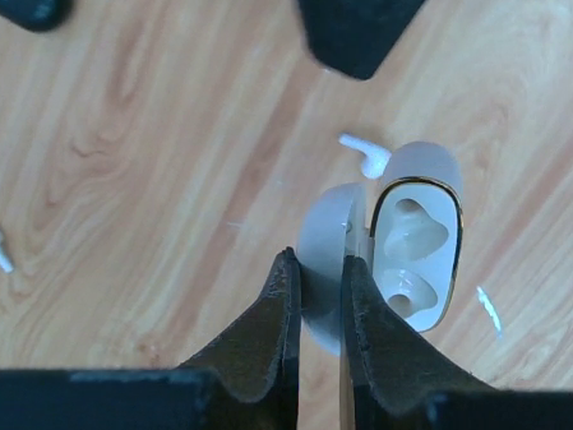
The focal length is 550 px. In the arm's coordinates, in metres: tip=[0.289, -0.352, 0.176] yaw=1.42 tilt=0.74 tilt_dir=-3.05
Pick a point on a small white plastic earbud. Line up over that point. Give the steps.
Small white plastic earbud: pixel (359, 144)
Going straight down, the gripper lands at: (388, 184)
Gap right in the image: about -0.015 m
Gap up in the image: about 0.022 m
Image right, in the arm's axes = (cos(yaw), sin(yaw)) = (cos(1.42), sin(1.42)) = (0.150, 0.989)
Image up, in the arm's axes = (-sin(yaw), cos(yaw)) = (-0.989, 0.150)
Move = gap right * image right + gap up * image up = -0.015 * (0.150, 0.989) + 0.022 * (-0.989, 0.150) = (-0.024, -0.012) m
Target = tip + move = (0.289, -0.352) + (-0.024, -0.012) = (0.265, -0.364) m
Distance to move = sqrt((-0.024)^2 + (-0.012)^2) = 0.027 m
Lined up before moving (within 0.02 m)? 0.027 >= 0.02, so no
